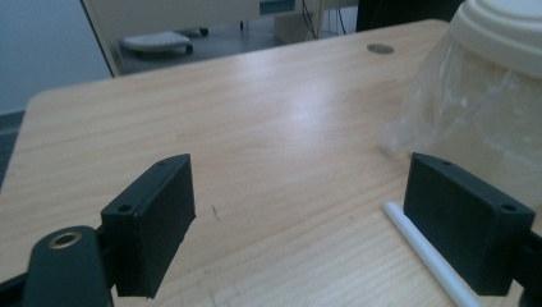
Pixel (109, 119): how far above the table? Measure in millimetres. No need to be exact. 0
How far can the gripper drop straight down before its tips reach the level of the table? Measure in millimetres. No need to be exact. 116
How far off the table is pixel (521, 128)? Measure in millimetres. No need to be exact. 86
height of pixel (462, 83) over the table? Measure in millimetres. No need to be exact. 99
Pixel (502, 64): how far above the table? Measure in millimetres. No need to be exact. 121
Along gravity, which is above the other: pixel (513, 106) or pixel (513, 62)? pixel (513, 62)
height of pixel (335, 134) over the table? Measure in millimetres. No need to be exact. 0
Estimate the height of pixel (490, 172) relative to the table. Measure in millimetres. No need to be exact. 44
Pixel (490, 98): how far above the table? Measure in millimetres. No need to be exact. 98
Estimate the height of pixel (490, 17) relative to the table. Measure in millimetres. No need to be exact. 142
